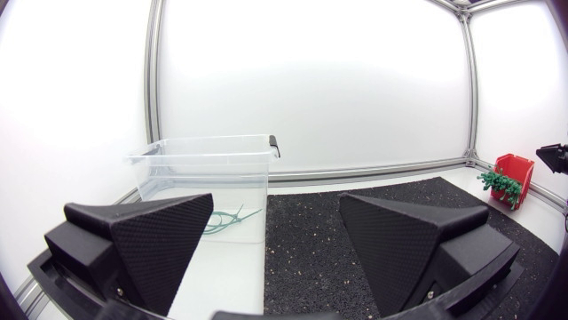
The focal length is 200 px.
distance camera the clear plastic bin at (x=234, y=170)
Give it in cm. 30.1 centimetres
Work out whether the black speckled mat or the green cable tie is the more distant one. the green cable tie
